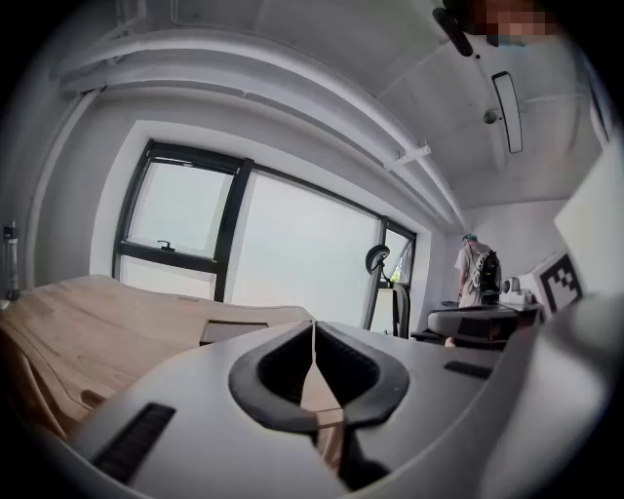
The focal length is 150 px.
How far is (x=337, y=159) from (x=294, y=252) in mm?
916

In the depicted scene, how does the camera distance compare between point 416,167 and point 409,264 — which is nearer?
point 416,167

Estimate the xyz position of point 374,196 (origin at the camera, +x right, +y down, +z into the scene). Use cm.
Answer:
(62.6, -52.1, 134.1)

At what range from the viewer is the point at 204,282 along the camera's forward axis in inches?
38.72

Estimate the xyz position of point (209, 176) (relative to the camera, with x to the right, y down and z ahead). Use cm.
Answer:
(-83.2, -58.9, 98.6)

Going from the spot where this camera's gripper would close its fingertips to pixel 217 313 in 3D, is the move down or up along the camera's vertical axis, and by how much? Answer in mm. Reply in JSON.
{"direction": "down", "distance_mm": 254}

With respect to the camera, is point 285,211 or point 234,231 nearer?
point 234,231

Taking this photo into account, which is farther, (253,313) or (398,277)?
(398,277)

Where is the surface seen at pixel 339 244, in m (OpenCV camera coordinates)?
(0.307, -0.053, 1.573)

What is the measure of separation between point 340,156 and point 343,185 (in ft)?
0.865

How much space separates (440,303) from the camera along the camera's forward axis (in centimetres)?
223.4

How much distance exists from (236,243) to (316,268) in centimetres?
77.7

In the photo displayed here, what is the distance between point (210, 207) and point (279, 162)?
2.182ft

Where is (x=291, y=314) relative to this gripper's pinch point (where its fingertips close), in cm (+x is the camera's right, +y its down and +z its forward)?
(-12.5, 32.2, 68.9)

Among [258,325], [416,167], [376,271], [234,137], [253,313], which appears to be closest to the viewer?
[258,325]

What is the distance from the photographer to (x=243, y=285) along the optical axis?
1.154m

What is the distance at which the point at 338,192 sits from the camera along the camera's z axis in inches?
57.10

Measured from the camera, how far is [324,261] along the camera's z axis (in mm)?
1490

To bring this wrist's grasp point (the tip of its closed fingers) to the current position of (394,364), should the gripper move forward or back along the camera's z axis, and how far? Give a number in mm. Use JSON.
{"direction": "back", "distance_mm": 64}

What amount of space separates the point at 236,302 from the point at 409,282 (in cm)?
243.2

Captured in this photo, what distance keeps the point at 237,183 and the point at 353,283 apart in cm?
154.9

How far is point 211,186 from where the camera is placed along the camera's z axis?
3.296ft

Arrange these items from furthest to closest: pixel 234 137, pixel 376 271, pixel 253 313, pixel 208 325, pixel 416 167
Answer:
1. pixel 376 271
2. pixel 416 167
3. pixel 234 137
4. pixel 253 313
5. pixel 208 325

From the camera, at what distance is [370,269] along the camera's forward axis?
2.548ft

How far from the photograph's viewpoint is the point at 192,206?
953 mm

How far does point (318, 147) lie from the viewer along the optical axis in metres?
1.053

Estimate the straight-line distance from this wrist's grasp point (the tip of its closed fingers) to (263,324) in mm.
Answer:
424
